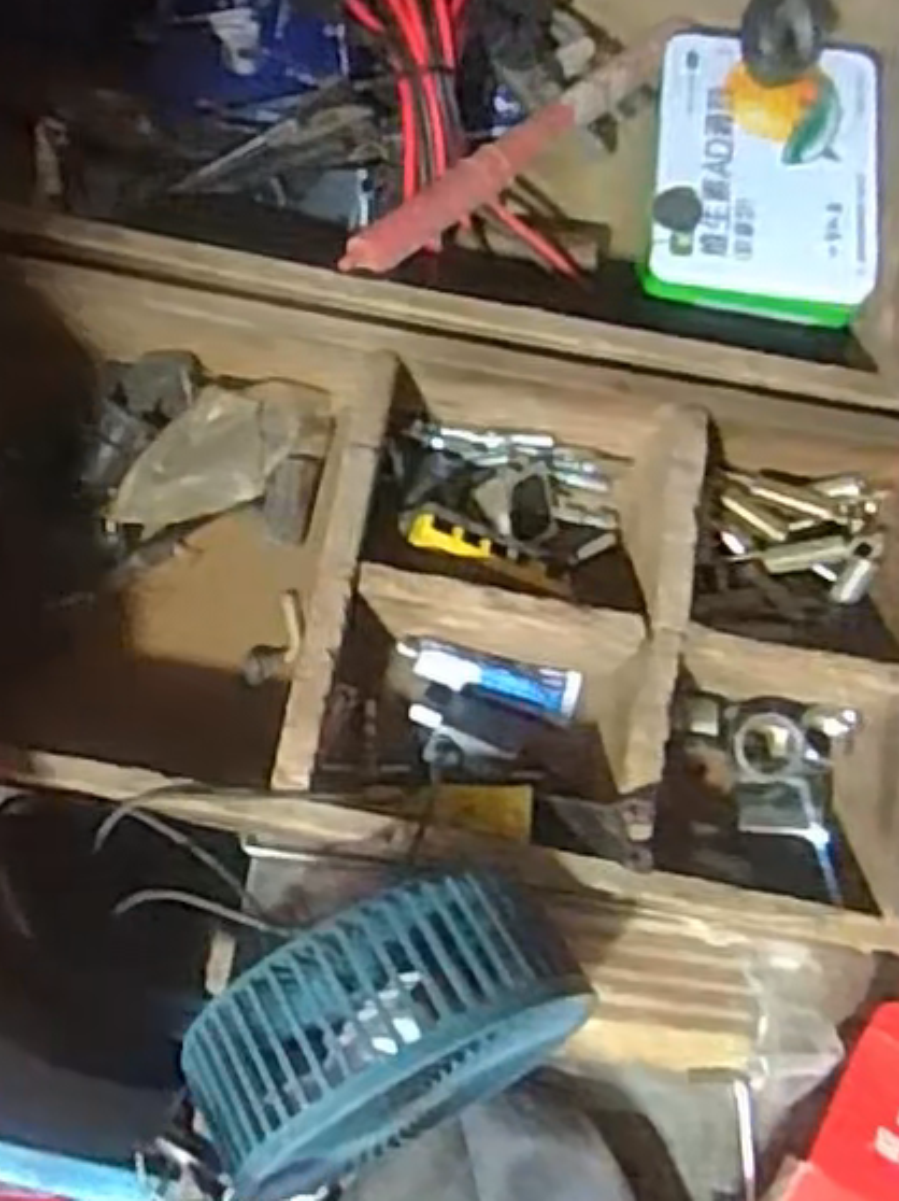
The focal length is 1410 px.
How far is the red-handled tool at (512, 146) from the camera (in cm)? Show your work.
Edge pixels: (337, 269), (687, 24)
Physical size across the line of sight ≈ 21.2 cm
Size in pixels = √((687 − 337)² + (269 − 24)²) = 427 px
Distance = focal length × physical size ÷ size in pixels = 1410 × 21.2 ÷ 427 = 70.0 cm
